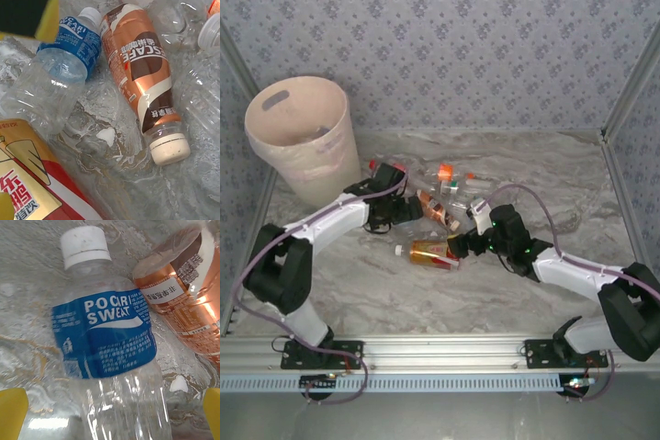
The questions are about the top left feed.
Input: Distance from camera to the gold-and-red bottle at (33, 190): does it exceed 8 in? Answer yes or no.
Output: No.
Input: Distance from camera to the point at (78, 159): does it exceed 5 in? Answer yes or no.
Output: Yes.
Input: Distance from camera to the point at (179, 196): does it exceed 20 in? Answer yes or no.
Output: No.
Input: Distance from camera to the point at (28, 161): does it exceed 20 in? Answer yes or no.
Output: No.
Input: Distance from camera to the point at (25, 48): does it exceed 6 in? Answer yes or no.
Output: Yes.
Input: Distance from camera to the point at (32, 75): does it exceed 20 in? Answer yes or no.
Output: No.
